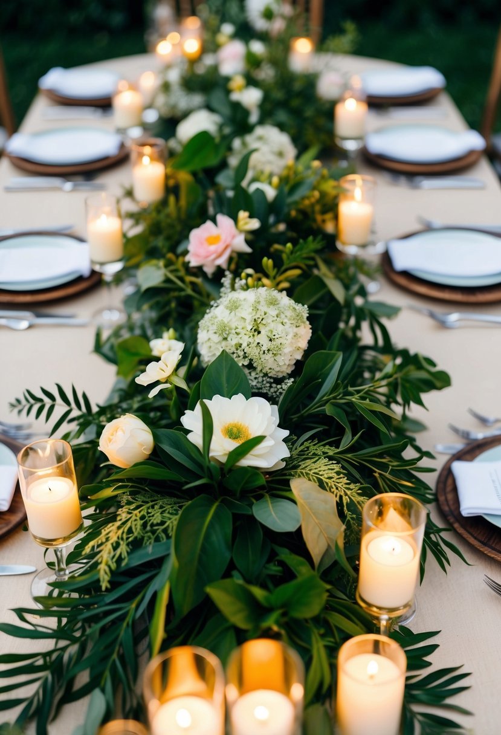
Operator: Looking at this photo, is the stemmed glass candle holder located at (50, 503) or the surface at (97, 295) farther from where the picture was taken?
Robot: the surface at (97, 295)
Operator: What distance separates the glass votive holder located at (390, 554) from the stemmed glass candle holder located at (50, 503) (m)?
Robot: 0.417 meters
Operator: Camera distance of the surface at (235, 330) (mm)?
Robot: 1679 millimeters
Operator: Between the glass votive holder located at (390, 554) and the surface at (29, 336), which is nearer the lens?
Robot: the glass votive holder located at (390, 554)
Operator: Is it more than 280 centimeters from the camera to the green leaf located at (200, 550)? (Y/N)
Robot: N
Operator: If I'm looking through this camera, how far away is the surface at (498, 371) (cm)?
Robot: 204.9 centimeters
